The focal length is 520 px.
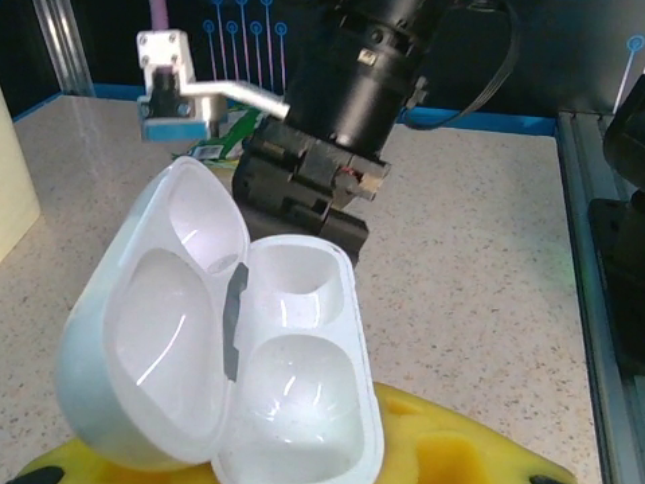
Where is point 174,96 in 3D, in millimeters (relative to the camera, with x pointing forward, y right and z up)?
(241, -70, 69)

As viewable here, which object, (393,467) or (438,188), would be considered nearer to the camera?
(393,467)

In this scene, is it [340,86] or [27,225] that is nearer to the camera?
[340,86]

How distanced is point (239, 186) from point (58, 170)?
459 mm

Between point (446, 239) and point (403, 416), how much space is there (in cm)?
40.1

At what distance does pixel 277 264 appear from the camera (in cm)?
9.6

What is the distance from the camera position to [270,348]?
7.5 cm

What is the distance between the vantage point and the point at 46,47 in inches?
30.43

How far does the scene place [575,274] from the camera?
424 mm

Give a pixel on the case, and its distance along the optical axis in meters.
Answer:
[261, 374], 0.072 meters

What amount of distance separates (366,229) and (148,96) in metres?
0.121

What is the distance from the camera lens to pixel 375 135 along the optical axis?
24.8 centimetres

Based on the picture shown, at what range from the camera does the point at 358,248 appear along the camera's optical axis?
226 mm

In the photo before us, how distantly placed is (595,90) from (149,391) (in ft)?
2.325

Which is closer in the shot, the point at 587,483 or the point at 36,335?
the point at 587,483

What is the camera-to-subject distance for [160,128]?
0.807 feet

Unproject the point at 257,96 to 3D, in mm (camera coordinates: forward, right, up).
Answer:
(247, -31, 70)

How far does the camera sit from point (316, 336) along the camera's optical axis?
7.6 centimetres
